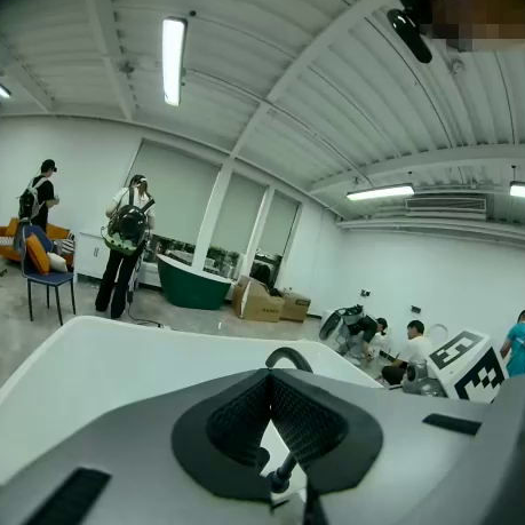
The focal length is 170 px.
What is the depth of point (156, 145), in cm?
214.5
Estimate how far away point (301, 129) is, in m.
1.768
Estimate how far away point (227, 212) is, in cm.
303.4
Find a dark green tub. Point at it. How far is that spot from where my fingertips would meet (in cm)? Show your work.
Where the fingertips would meet: at (279, 366), depth ≈ 11.0 cm
Dark green tub: at (195, 279), depth ≈ 232.4 cm
Forward = object depth - fingertip depth = 232.4 - 11.0 = 221.4 cm
Right of the fingertips ≈ -102.4 cm
Down from the fingertips ≈ -16.1 cm
Straight-line distance = sqrt(forward^2 + right^2 + down^2) = sqrt(221.4^2 + (-102.4)^2 + (-16.1)^2) = 244.5 cm
